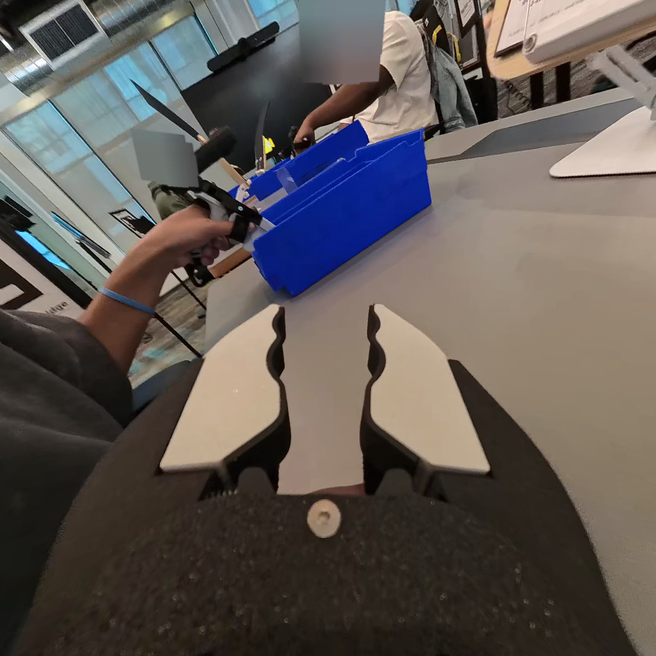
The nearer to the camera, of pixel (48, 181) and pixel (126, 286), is pixel (126, 286).
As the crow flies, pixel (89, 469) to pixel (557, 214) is 47.5 centimeters.
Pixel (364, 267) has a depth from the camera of 38.3 centimeters.
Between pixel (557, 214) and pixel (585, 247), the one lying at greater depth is pixel (557, 214).
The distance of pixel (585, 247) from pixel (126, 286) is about 49.3 centimeters.
